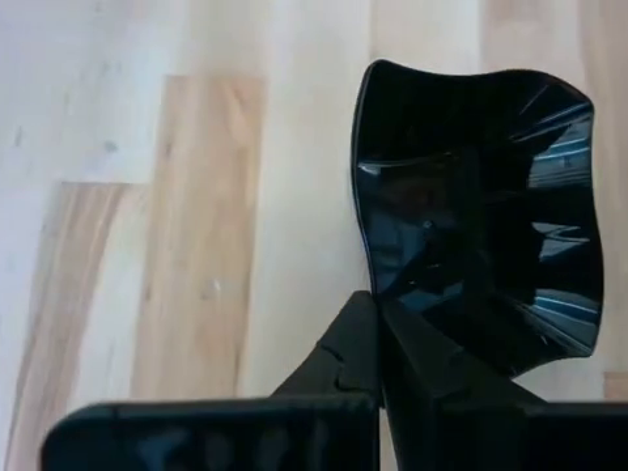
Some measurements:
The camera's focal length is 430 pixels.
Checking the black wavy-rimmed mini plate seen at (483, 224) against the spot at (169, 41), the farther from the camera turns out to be the spot at (169, 41).
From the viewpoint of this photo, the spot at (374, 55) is 7.0 in away.
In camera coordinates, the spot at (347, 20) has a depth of 7.1 in.
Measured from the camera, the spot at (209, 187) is 6.9 in away.
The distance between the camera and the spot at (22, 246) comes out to 7.0 in.
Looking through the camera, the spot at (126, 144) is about 7.1 in away.
